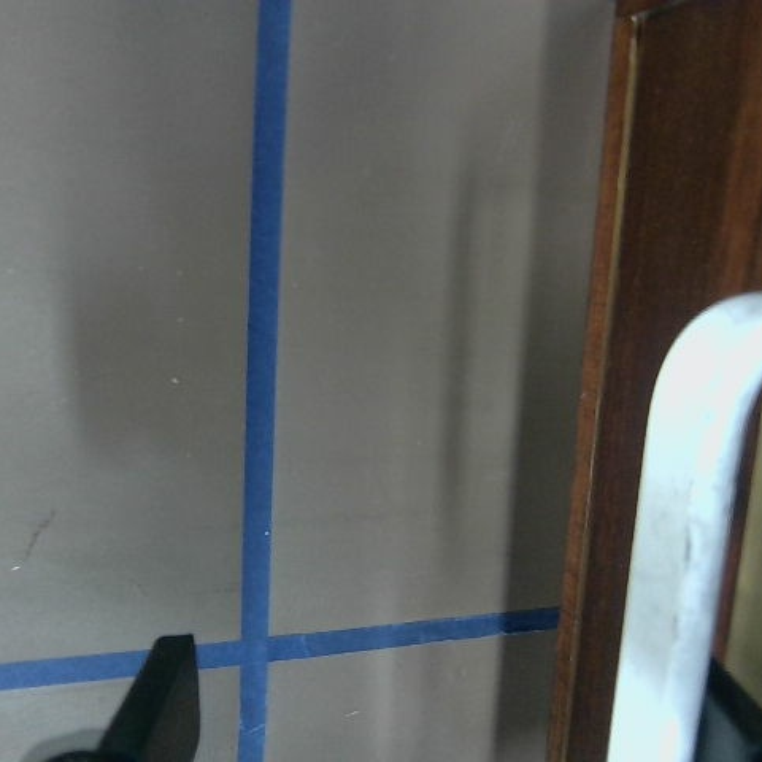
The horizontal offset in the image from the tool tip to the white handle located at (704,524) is 1.8in to the right.
